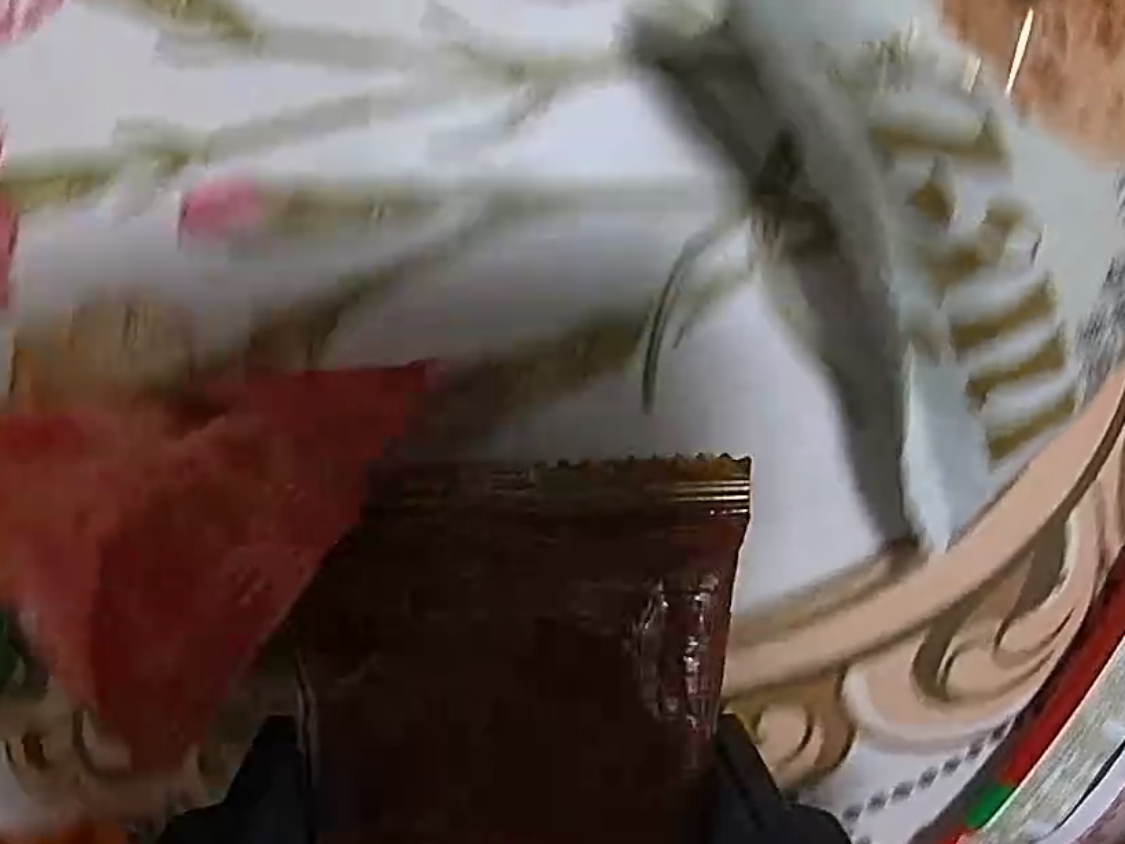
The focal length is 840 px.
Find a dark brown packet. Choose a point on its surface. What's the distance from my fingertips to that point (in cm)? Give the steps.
Where the fingertips would meet: pixel (485, 723), depth ≈ 13.1 cm
Dark brown packet: pixel (509, 642), depth ≈ 9.9 cm
Forward = object depth − fingertip depth = 9.9 − 13.1 = -3.2 cm
Right of the fingertips ≈ 0.3 cm
Down from the fingertips ≈ -1.8 cm
Straight-line distance = √(forward² + right² + down²) = √((-3.2)² + 0.3² + (-1.8)²) = 3.7 cm
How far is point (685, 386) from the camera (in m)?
0.109
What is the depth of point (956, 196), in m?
0.097
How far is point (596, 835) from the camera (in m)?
0.100
